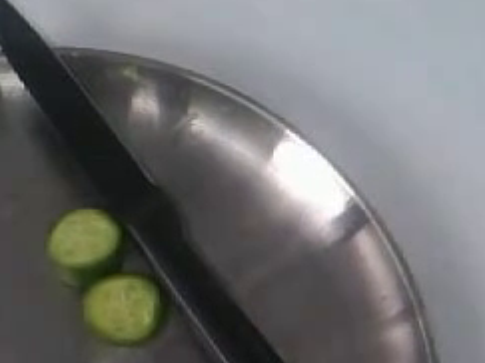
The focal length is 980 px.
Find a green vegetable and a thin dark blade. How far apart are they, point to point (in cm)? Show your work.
Green vegetable: at (86, 240), depth ≈ 35.8 cm
Thin dark blade: at (104, 156), depth ≈ 36.9 cm
Offset in the image plane ≈ 3.2 cm
Depth offset = 36.9 − 35.8 = 1.1 cm
Total distance = √(offset in the image plane² + depth offset²) = √(3.2² + 1.1²) = 3.4 cm
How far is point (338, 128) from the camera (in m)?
0.40
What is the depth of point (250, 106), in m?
0.40
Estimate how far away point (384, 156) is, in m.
0.40
